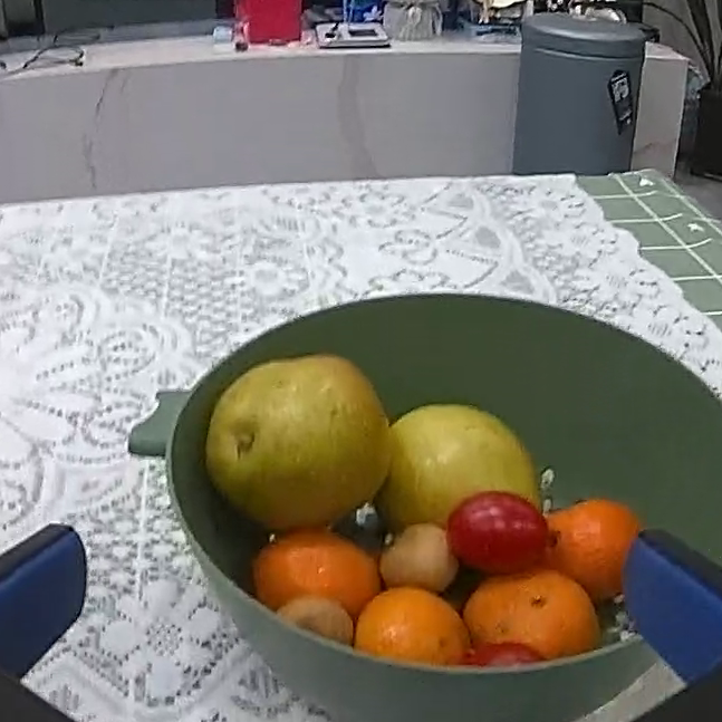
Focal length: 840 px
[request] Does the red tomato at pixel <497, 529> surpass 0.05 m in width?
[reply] No
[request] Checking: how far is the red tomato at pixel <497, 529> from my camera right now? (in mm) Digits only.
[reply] 270
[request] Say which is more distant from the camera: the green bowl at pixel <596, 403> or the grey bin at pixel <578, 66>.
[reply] grey bin
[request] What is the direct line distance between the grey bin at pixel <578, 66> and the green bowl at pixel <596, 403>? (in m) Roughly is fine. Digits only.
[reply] 1.29
